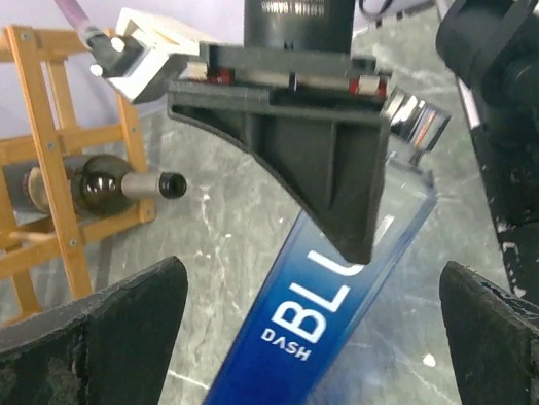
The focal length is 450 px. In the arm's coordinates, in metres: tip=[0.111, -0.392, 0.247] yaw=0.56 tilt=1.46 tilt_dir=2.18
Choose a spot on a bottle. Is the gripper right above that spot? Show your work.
Bottle: pixel (108, 186)
Spot straight below the gripper: (449, 395)
Error right in the picture ≈ -0.326 m
Error up in the picture ≈ 0.223 m
Picture right, in the arm's axes = (cos(yaw), sin(yaw)) = (cos(0.56), sin(0.56)) = (0.847, 0.531)
Picture up, in the arm's axes = (-sin(yaw), cos(yaw)) = (-0.531, 0.847)
Move = error right · picture right + error up · picture up = -0.326 · (0.847, 0.531) + 0.223 · (-0.531, 0.847) = (-0.395, 0.016) m
New position = tip + move = (0.111, -0.392) + (-0.395, 0.016) = (-0.284, -0.376) m
Distance to move = √((-0.395)² + 0.016²) = 0.395 m
Lined up (within 0.02 m)? 0.395 ≥ 0.02, so no
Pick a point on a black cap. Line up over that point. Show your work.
Black cap: pixel (172, 180)
Spot straight below the gripper: (449, 395)
Error right in the picture ≈ -0.236 m
Error up in the picture ≈ 0.207 m
Picture right, in the arm's axes = (cos(yaw), sin(yaw)) = (cos(0.56), sin(0.56)) = (0.847, 0.531)
Picture up, in the arm's axes = (-sin(yaw), cos(yaw)) = (-0.531, 0.847)
Move = error right · picture right + error up · picture up = -0.236 · (0.847, 0.531) + 0.207 · (-0.531, 0.847) = (-0.310, 0.050) m
New position = tip + move = (0.111, -0.392) + (-0.310, 0.050) = (-0.199, -0.342) m
Distance to move = √((-0.310)² + 0.050²) = 0.314 m
Lined up before moving (within 0.02 m)? 0.314 ≥ 0.02, so no
